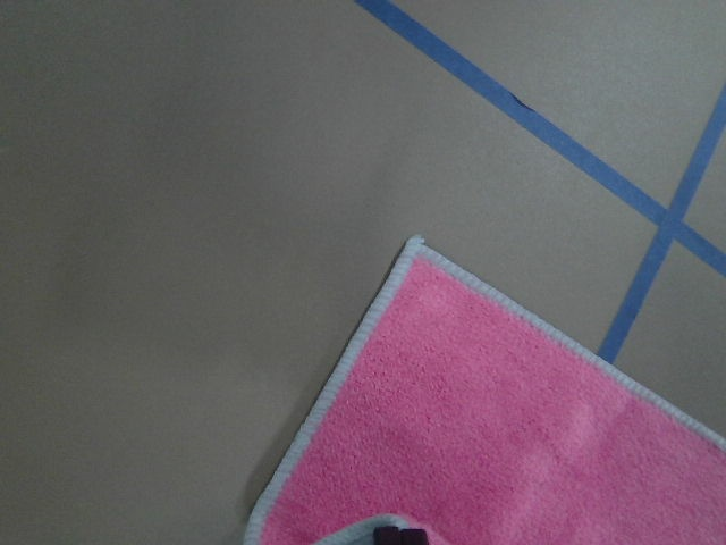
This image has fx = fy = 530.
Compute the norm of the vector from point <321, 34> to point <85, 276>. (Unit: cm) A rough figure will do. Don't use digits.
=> Fourteen centimetres.
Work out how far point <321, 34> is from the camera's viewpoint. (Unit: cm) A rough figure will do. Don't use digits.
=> Twenty-three centimetres.
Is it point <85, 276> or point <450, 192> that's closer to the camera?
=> Point <85, 276>.
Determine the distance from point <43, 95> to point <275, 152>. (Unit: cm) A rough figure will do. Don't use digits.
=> Nine centimetres.
